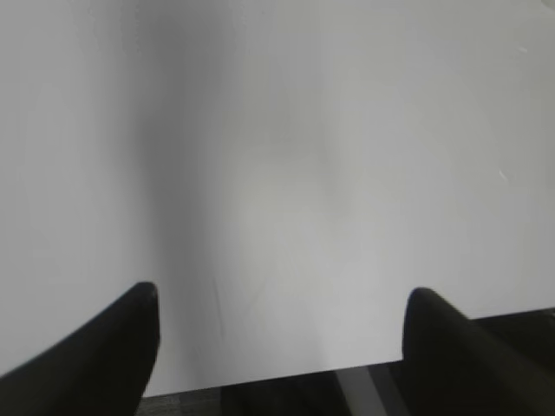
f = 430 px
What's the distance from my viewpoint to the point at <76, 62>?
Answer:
29.4 centimeters or so.
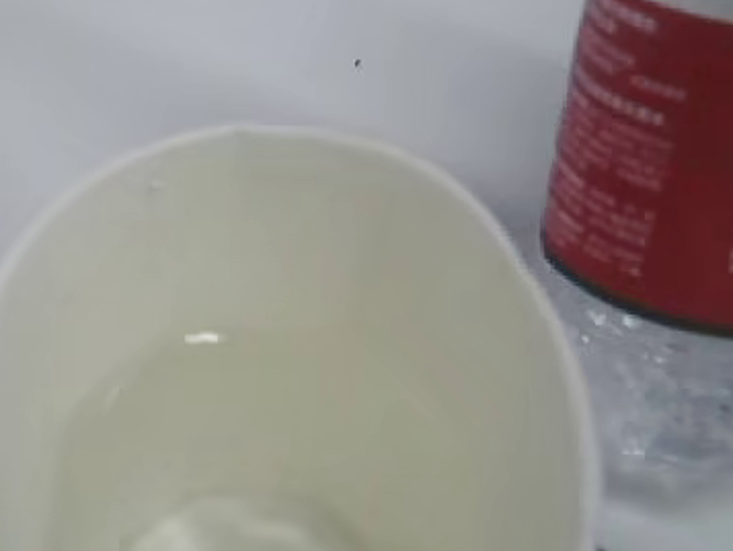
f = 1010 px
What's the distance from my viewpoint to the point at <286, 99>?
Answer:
27.3 centimeters or so.
